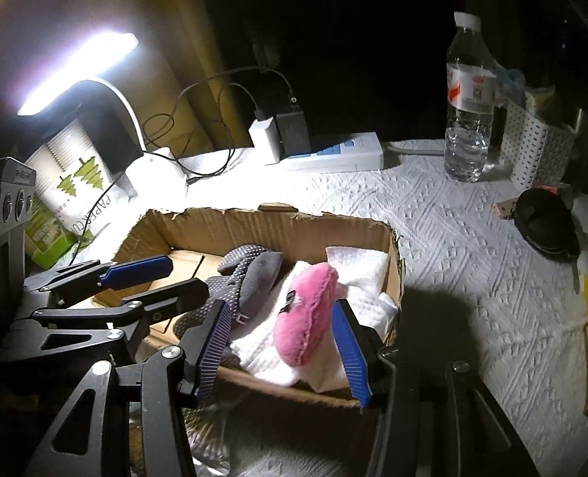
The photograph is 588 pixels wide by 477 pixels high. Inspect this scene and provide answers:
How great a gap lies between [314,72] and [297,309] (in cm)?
47.5

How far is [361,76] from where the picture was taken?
0.416m

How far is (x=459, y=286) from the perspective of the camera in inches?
7.69

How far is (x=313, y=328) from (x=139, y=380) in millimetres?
111

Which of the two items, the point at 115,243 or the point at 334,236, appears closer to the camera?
the point at 334,236

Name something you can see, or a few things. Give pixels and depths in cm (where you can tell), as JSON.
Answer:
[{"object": "water bottle", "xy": [470, 101]}, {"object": "grey dotted glove", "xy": [244, 278], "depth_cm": 20.9}, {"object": "torn cardboard box", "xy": [365, 228], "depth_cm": 18.5}, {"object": "white lamp", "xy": [78, 73]}, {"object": "paper-cup pack", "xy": [78, 186], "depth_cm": 29.9}, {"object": "perforated white basket", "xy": [534, 145]}]

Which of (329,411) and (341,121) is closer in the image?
(329,411)

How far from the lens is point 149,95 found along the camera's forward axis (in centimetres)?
39.5

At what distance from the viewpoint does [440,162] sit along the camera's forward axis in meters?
0.318

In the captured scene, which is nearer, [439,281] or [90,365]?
[90,365]

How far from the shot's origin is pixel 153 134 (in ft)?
1.504

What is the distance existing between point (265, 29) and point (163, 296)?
522mm

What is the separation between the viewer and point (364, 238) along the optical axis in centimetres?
19.1

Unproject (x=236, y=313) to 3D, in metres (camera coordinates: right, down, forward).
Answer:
(-0.047, 0.062, 0.195)

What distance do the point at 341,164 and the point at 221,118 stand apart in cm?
34.9

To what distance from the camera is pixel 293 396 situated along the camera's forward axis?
110 millimetres

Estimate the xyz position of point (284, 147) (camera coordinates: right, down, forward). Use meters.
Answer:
(-0.012, -0.128, 0.335)

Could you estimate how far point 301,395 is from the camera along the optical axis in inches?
4.39
